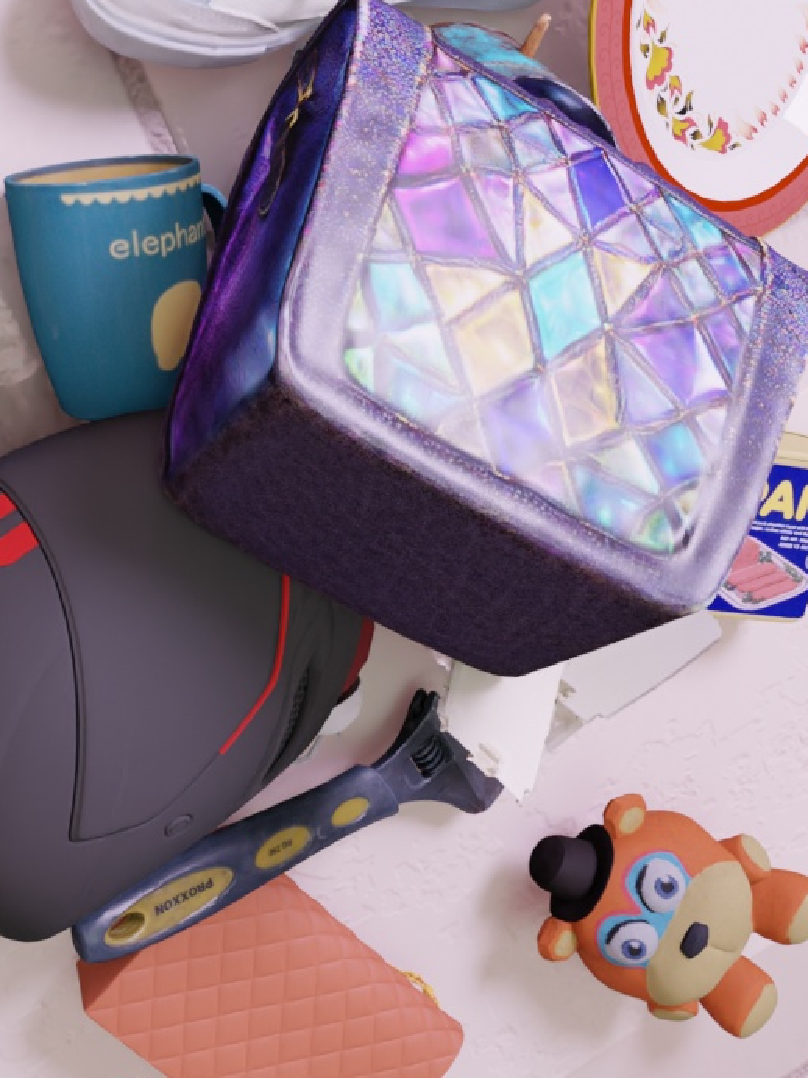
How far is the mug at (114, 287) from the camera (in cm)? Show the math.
Opposite edges: (114, 157), (114, 417)
Actual size: about 11.4 cm
Apparent size = 417 - 157 = 260 px
Focal length: about 1430 px
Depth = focal length * actual size / apparent size = 1430 * 11.4 / 260 = 62.7 cm
